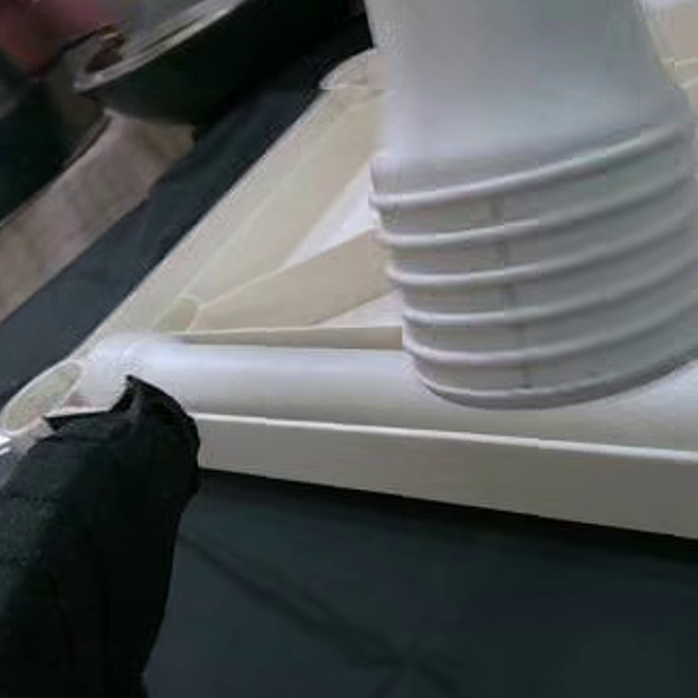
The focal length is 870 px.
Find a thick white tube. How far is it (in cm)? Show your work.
Location: (541, 194)
Edges: (385, 119), (668, 82)
Size in the image = sqrt((668 - 385)^2 + (119 - 82)^2) = 285 px
Actual size ≈ 4.0 cm
Depth = focal length * actual size / size in the image = 870 * 4.0 / 285 = 12.2 cm
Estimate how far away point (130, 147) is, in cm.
100.1
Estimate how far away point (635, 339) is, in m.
0.117
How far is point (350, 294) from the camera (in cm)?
39.1
